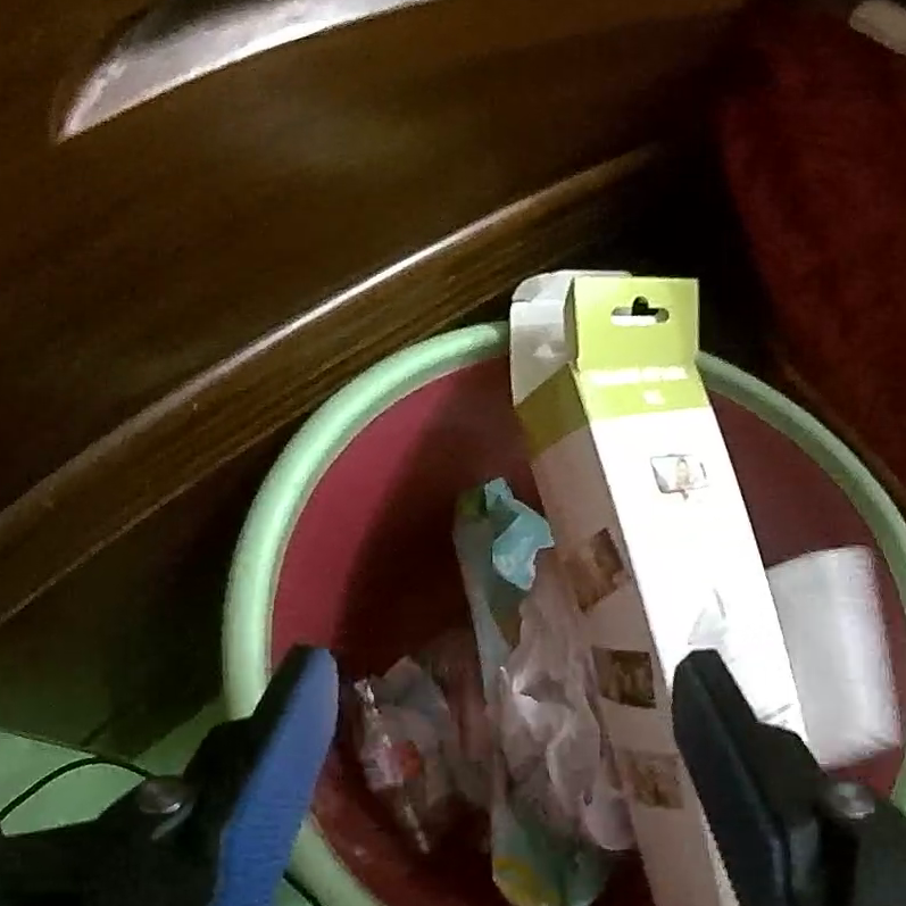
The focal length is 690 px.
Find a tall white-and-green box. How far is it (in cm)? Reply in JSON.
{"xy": [643, 568], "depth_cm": 20.8}
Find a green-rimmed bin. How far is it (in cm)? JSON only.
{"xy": [257, 523], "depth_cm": 21.1}
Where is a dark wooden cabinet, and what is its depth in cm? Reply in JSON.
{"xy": [189, 182], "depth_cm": 13.2}
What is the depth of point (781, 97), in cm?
24.5
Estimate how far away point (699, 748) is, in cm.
9.2
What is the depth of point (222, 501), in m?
0.244
